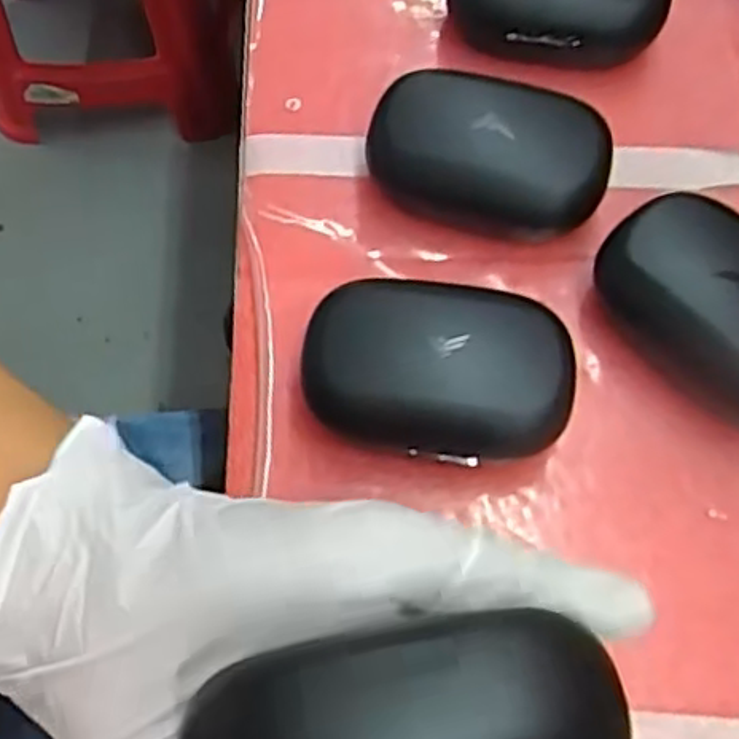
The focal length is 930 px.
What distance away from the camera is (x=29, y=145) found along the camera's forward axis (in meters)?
1.313

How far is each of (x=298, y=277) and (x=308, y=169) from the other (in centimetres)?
5.3

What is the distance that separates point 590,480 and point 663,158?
0.132 metres

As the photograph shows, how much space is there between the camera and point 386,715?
0.168m

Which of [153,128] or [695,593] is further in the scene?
[153,128]

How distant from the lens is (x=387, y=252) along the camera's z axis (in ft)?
1.151

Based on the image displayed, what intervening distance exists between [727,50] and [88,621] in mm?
336

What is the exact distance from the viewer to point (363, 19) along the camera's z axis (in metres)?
0.396

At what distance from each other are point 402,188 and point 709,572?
0.163 m

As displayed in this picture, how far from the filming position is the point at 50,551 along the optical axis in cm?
20.3

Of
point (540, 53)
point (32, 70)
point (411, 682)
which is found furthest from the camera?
point (32, 70)

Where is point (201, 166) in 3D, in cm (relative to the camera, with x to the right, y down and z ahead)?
(-24.1, -29.1, 129.6)

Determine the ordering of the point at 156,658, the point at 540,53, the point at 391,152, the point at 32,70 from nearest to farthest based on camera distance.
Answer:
the point at 156,658 < the point at 391,152 < the point at 540,53 < the point at 32,70

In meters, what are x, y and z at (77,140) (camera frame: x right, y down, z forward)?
(-0.430, -0.336, 1.317)

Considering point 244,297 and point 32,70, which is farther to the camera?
point 32,70

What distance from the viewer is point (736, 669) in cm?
29.0

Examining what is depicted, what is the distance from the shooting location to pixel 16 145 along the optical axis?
4.330ft

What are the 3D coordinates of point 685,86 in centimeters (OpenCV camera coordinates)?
(12.6, -11.3, 37.4)

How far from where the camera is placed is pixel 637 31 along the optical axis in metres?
0.364

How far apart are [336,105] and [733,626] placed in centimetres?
23.8

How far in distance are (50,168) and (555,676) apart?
51.11 inches

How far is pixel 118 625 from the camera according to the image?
7.56 inches

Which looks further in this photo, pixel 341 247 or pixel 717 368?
pixel 341 247
